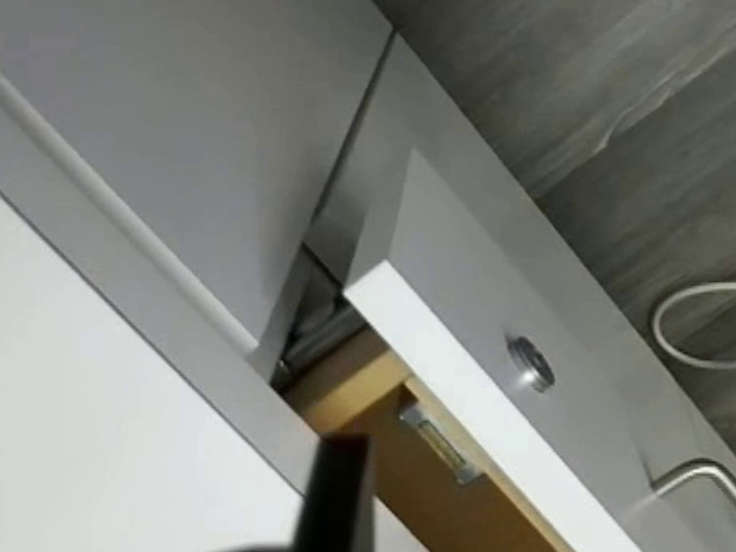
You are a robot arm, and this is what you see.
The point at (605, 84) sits 1.150m from the camera.
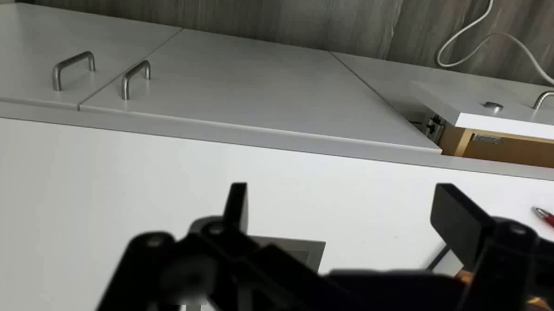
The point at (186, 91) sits 0.484m from the camera.
